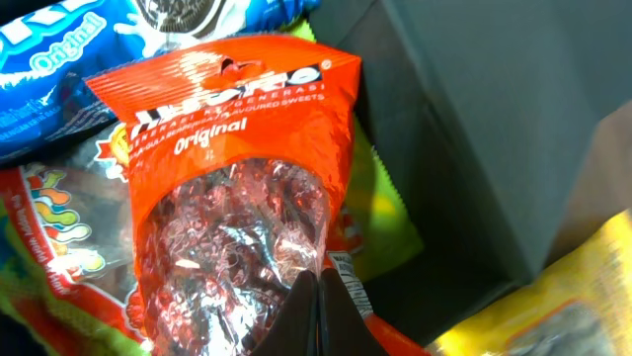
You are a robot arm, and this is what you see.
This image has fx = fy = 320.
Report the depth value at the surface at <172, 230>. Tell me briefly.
The scene depth at the surface at <172, 230> is 11.2cm.
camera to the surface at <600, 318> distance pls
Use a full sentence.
The camera's distance to the surface at <600, 318> comes out to 19.9cm.
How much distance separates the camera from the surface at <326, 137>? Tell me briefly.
The camera is separated from the surface at <326, 137> by 11.8cm.
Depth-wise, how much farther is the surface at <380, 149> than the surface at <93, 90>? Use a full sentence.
The depth of the surface at <380, 149> minus the depth of the surface at <93, 90> comes out to 4.8cm.
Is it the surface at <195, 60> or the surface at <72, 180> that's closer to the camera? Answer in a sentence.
In the comparison between the surface at <195, 60> and the surface at <72, 180>, the closer to the camera is the surface at <195, 60>.
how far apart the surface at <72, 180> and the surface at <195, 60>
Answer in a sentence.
The direct distance between the surface at <72, 180> and the surface at <195, 60> works out to 8.4cm.
